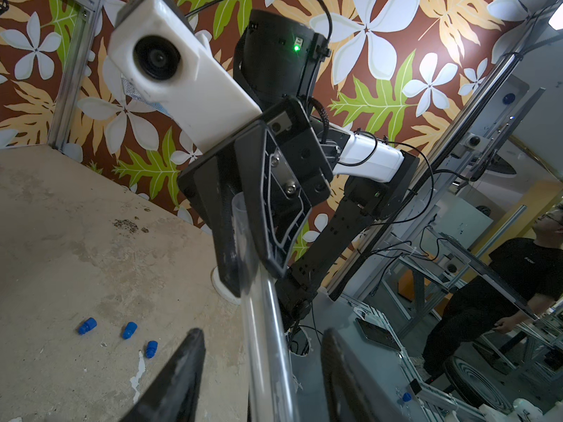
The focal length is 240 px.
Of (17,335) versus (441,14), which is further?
(441,14)

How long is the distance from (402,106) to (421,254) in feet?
1.50

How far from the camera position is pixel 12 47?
46.7cm

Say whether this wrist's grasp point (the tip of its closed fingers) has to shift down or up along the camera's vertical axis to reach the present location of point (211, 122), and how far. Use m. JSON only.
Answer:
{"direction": "up", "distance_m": 0.103}

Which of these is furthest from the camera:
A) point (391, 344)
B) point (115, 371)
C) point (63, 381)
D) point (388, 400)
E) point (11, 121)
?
point (391, 344)

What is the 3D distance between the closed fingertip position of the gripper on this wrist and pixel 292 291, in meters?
0.44

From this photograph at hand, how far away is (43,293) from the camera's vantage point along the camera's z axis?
341mm

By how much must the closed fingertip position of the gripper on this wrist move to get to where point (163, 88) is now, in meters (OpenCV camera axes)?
(-0.053, -0.108, 0.021)

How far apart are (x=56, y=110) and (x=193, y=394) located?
0.91 m

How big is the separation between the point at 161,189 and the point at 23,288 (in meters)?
0.47

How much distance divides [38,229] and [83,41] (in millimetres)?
509

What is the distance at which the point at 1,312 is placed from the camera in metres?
0.29

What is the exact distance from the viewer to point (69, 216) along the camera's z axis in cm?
48.2

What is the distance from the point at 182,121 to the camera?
0.14 m

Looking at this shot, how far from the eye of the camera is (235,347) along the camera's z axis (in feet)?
1.56

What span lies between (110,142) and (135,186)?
5.77 inches

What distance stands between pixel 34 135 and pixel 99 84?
22.6cm

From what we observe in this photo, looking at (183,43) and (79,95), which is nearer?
(183,43)

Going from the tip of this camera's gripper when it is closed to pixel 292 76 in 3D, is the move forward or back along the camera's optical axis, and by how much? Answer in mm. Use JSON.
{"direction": "forward", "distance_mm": 106}

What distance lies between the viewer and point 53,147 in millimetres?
675

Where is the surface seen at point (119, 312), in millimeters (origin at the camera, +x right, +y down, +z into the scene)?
(-281, 165, 389)

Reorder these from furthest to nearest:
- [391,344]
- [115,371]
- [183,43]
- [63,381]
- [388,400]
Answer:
1. [391,344]
2. [115,371]
3. [63,381]
4. [183,43]
5. [388,400]

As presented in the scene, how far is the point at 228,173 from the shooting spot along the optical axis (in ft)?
0.48

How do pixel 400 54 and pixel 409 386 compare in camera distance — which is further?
pixel 409 386

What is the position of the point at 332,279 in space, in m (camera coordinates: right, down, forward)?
(0.181, 0.235, 0.885)

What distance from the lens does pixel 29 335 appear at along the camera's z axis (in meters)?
0.29

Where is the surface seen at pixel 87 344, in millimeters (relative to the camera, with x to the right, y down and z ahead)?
(-284, 183, 326)
